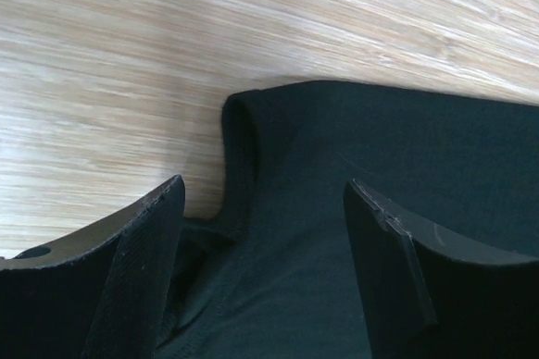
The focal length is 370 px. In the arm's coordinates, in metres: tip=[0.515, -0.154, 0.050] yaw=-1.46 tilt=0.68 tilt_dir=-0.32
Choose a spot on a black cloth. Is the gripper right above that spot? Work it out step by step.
Black cloth: at (265, 287)
Where the gripper would land: (249, 162)
Offset right in the image ≈ 0.009 m
Offset up in the image ≈ -0.075 m
Image right, in the arm's axes = (cos(yaw), sin(yaw)) = (cos(-1.46), sin(-1.46)) = (0.111, -0.994)
Image up, in the arm's axes = (-sin(yaw), cos(yaw)) = (0.994, 0.111)
Move = offset right × image right + offset up × image up = 0.009 × (0.111, -0.994) + (-0.075) × (0.994, 0.111) = (-0.074, -0.017) m
New position = tip + move = (0.515, -0.154) + (-0.074, -0.017) = (0.441, -0.171) m
Length of the move = √((-0.074)² + (-0.017)²) = 0.076 m
Lined up (within 0.02 m)? 0.076 ≥ 0.02, so no
